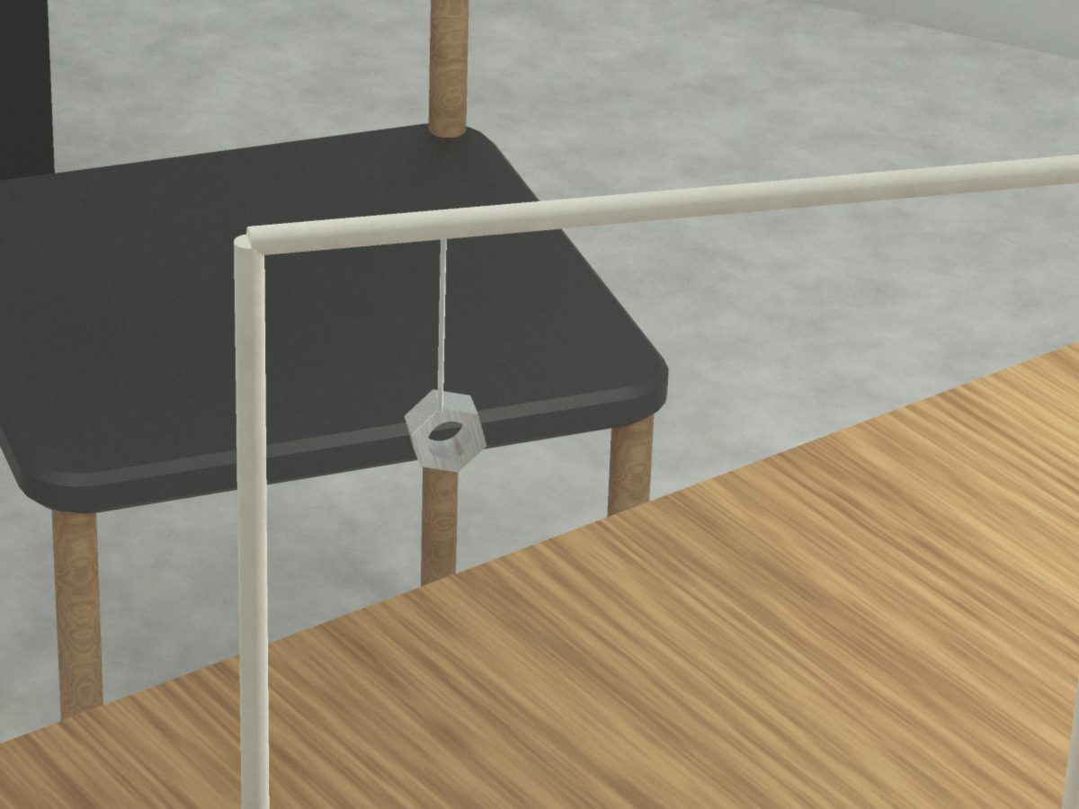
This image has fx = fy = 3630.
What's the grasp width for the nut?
about 3 cm
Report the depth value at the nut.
about 135 cm
